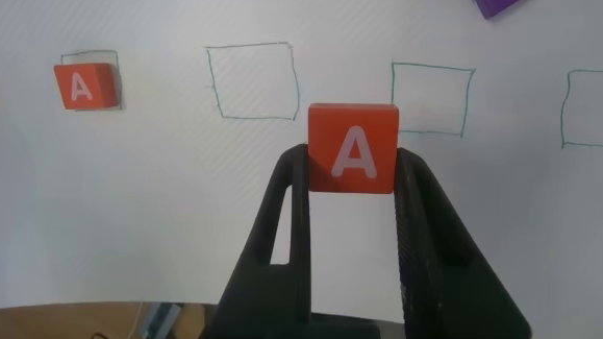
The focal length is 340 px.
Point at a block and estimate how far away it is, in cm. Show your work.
Position in the image: (353, 150)
Endpoints: (308, 148), (396, 148)
Span in pixels = 396 - 308 = 88 px
True span: about 3.0 cm
Distance = focal length * true span / span in pixels = 340 * 3.0 / 88 = 11.6 cm
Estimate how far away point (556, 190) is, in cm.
23.5
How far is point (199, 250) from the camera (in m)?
0.274
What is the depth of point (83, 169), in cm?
26.1
